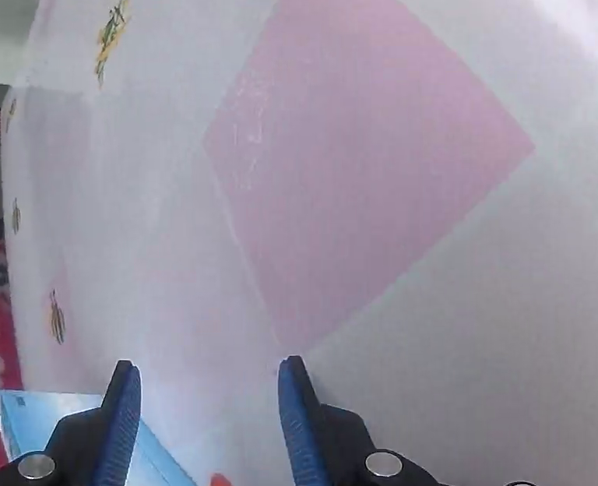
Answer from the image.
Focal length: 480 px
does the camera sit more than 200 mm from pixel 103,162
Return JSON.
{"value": true}
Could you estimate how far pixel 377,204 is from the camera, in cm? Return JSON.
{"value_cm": 12.8}
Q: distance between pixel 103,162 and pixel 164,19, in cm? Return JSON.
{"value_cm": 10.1}
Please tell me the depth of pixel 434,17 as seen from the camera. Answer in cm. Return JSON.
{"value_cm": 11.4}
